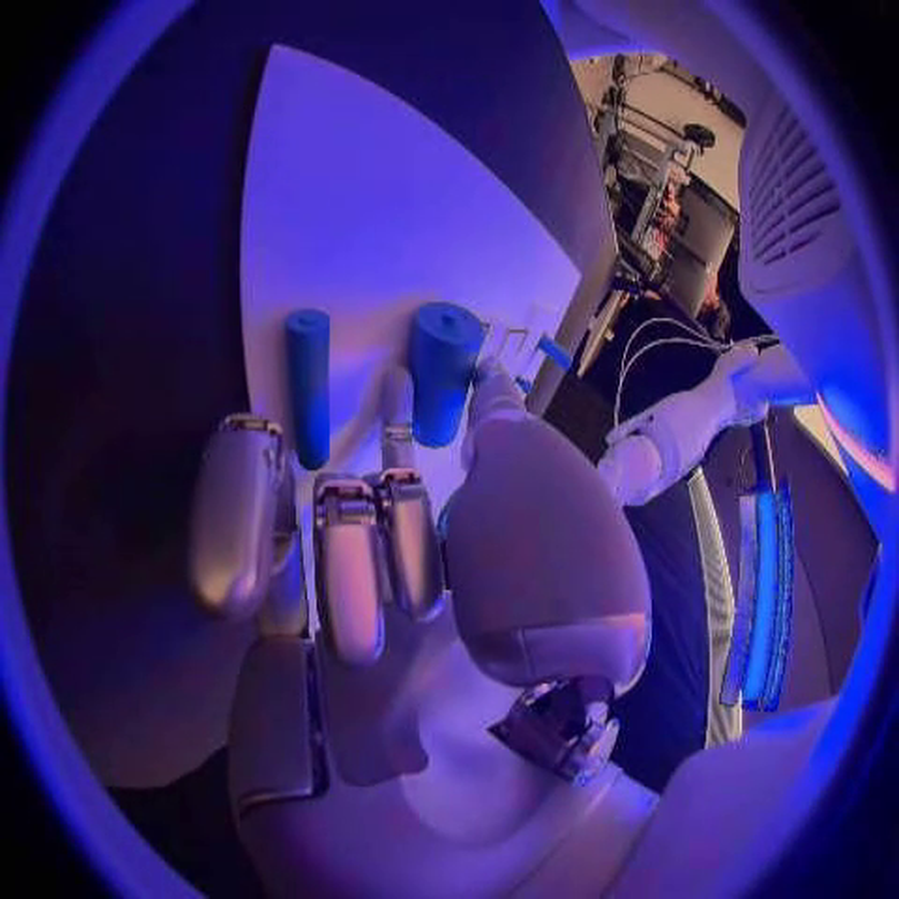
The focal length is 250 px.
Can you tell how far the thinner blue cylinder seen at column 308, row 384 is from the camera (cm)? It's about 7.3 cm away.
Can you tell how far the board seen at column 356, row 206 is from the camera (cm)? It's about 6.8 cm away.
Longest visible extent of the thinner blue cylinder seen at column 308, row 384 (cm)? Somewhere around 5.0 cm.
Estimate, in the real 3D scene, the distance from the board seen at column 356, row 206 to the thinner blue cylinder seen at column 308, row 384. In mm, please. Straight line: 51 mm.
